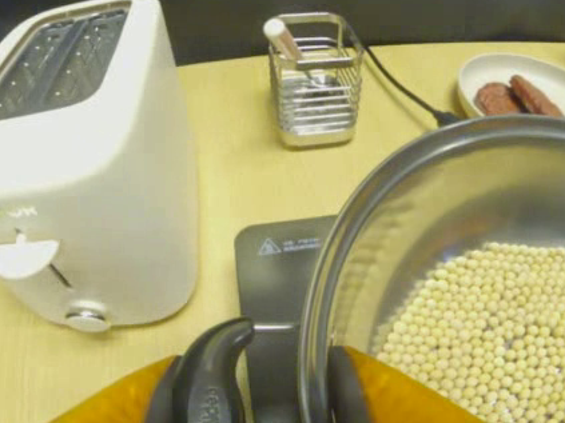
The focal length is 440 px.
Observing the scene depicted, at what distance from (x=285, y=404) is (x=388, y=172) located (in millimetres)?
146

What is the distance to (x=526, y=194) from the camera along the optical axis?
0.762 ft

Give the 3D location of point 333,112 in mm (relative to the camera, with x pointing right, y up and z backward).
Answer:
(49, 105, -391)

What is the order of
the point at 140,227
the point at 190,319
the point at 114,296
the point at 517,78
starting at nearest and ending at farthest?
the point at 140,227 < the point at 114,296 < the point at 190,319 < the point at 517,78

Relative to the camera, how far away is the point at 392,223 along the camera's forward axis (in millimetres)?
205

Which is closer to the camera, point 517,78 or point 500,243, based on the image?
point 500,243

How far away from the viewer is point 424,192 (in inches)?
8.33

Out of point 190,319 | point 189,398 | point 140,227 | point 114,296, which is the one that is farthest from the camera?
point 190,319

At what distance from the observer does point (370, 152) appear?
405mm

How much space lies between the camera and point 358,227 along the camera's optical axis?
0.177m

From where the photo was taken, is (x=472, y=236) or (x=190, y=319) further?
(x=190, y=319)

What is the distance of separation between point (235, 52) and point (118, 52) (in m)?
0.330

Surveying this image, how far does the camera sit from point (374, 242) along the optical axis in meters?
0.199

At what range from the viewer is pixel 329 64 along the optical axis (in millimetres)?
343

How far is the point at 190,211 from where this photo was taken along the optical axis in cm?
30.5

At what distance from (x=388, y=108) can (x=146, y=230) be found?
1.095ft

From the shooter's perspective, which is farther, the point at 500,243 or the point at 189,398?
the point at 500,243

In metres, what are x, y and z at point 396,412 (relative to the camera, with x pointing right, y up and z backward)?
(0.032, -0.065, -0.105)

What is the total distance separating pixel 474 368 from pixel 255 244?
158mm

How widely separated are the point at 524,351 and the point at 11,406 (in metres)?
0.331

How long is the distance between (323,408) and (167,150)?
0.629 feet

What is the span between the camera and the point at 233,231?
344mm

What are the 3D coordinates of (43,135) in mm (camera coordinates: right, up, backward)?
(-106, 37, -166)
